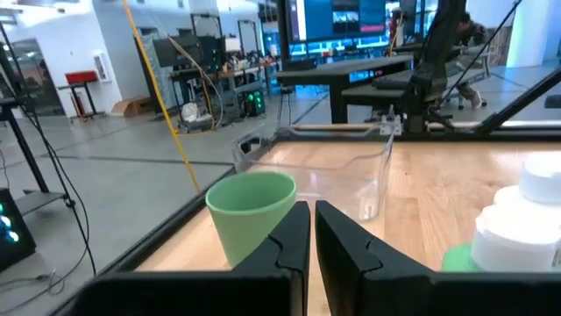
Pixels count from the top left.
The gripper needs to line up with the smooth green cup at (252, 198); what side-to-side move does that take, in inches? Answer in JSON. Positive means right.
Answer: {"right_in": -2}
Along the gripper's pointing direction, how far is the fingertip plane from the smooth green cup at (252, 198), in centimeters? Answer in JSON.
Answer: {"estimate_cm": 19}
